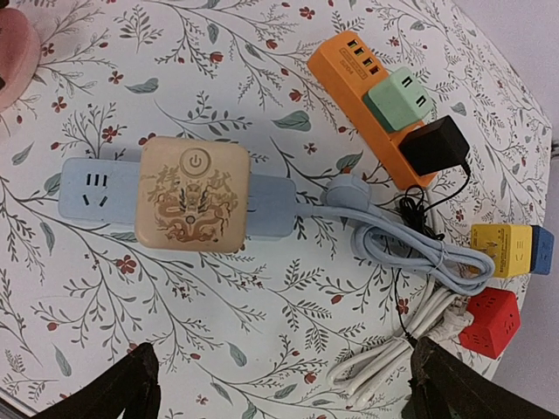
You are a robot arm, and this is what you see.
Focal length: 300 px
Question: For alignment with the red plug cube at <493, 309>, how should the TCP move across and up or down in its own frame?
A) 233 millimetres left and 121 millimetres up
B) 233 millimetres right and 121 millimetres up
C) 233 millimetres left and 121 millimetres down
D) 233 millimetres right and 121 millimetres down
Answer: D

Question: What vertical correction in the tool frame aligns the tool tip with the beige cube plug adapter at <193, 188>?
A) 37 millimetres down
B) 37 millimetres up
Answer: B

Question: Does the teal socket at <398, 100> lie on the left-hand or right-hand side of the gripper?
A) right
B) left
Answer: A

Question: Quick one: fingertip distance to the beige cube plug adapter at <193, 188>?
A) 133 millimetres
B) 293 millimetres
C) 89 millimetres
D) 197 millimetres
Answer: C

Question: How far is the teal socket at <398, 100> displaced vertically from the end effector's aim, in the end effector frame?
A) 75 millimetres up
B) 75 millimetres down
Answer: A

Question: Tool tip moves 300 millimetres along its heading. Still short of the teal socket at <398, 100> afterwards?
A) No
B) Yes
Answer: A

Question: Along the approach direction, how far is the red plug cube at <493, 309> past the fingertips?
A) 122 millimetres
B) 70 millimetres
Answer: A

